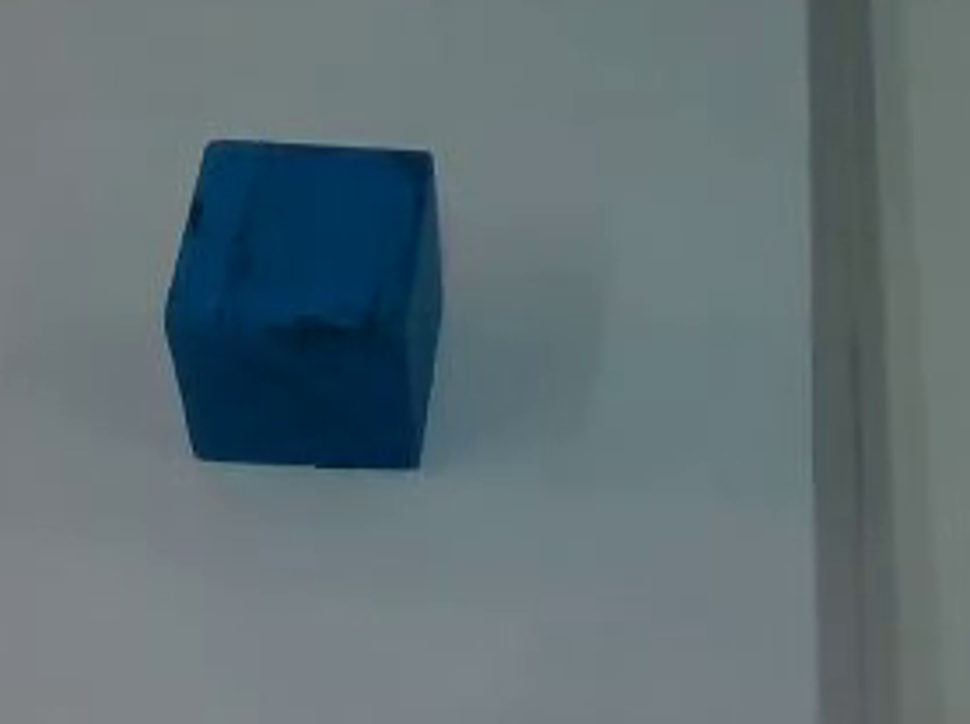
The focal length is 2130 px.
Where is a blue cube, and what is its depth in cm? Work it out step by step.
Location: (309, 302)
Edge pixels: (295, 463), (313, 145)
Apparent size = sqrt((313 - 295)**2 + (463 - 145)**2) = 319 px
True size ~ 6.9 cm
Depth = focal length * true size / apparent size = 2130 * 6.9 / 319 = 46.1 cm
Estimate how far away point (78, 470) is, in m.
0.465
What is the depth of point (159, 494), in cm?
46.1
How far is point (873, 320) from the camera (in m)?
0.493
